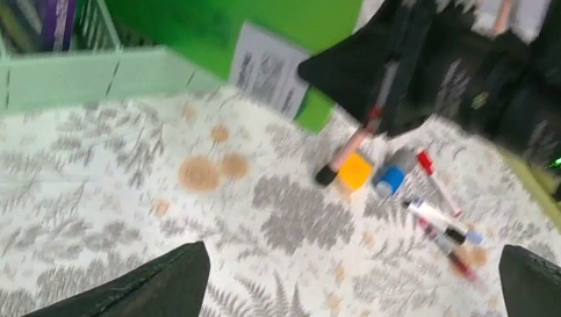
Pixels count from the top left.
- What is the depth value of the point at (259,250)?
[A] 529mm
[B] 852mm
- A
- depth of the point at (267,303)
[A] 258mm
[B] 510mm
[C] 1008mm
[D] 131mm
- B
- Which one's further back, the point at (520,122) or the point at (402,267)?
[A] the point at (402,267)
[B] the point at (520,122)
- A
